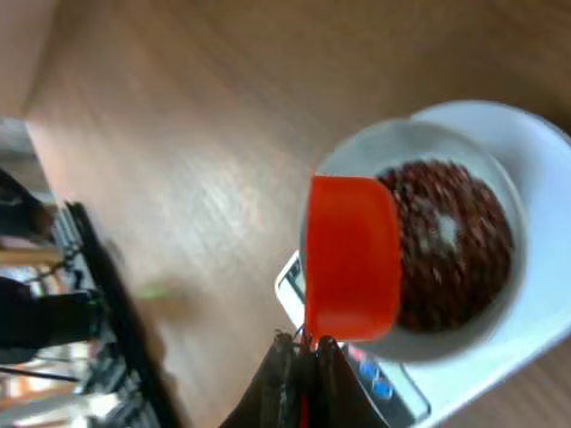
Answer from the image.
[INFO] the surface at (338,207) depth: 12 centimeters.
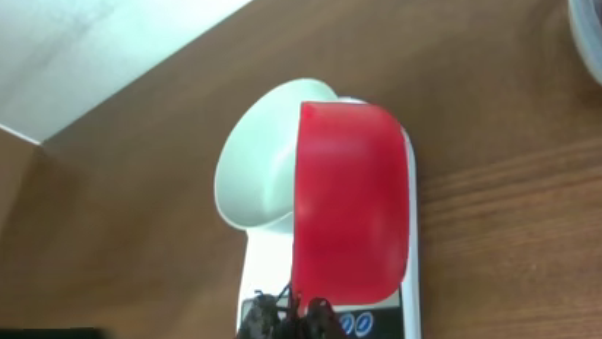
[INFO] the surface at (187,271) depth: 49 centimeters.
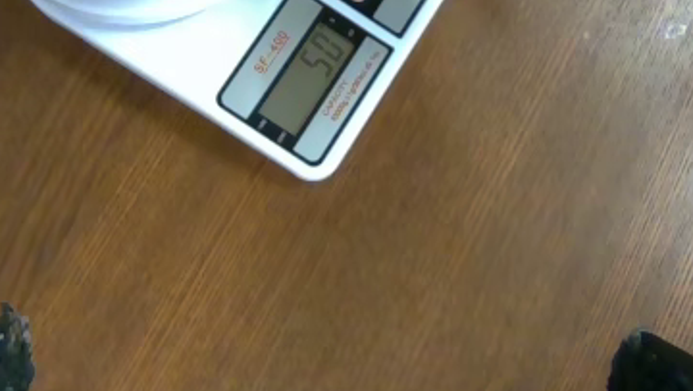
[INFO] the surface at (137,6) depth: 27 centimeters.
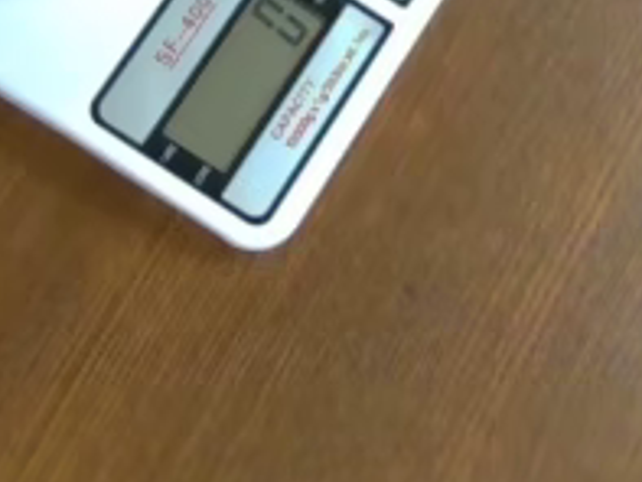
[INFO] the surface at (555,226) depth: 30 centimeters.
